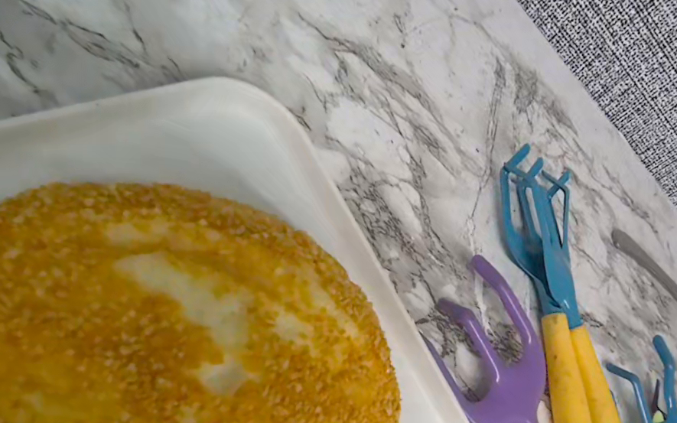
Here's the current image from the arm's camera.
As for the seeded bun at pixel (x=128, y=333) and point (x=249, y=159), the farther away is point (x=249, y=159).
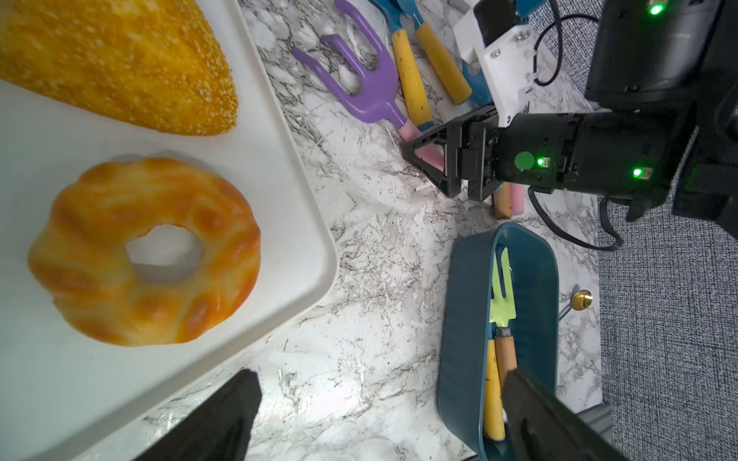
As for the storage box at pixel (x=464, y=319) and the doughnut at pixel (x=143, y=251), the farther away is the storage box.
